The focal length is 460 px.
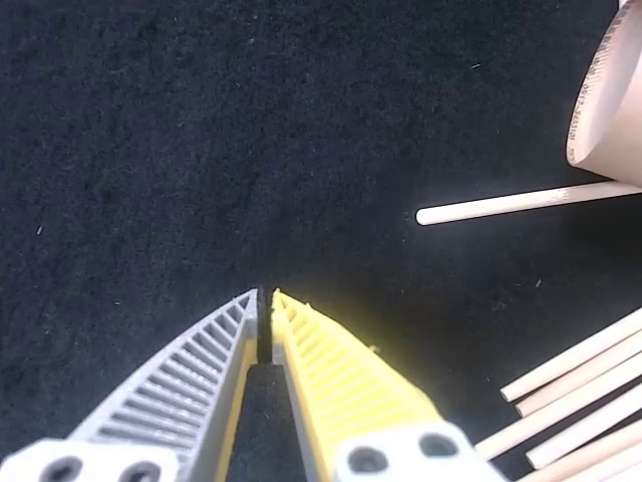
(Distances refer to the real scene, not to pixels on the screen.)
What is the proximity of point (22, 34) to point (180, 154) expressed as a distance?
8.5 cm

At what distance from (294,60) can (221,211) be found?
66 millimetres

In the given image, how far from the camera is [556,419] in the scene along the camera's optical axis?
15.2 centimetres

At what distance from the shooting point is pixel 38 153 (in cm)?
17.4

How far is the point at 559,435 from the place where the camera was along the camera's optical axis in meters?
0.151

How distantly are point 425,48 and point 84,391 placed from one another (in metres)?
0.176

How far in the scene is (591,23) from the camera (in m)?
0.177

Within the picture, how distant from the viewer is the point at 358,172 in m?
0.169

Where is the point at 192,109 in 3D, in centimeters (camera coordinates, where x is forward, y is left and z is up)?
(17.6, 4.5, 4.8)

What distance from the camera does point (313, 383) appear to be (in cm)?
9.9

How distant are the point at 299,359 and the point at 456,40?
139 mm

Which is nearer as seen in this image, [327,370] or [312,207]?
[327,370]

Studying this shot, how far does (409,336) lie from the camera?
0.158 metres

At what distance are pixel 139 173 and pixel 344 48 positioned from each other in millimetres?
92

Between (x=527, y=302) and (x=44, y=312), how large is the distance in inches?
6.69

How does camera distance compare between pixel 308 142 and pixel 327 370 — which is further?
pixel 308 142

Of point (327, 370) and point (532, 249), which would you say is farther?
point (532, 249)

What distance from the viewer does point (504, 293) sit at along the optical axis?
0.524ft

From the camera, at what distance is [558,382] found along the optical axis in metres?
0.155

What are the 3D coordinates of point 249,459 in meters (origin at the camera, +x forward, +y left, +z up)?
(0.152, 0.020, -0.074)

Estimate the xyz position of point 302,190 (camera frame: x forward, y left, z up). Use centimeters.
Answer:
(16.8, 0.3, 1.7)
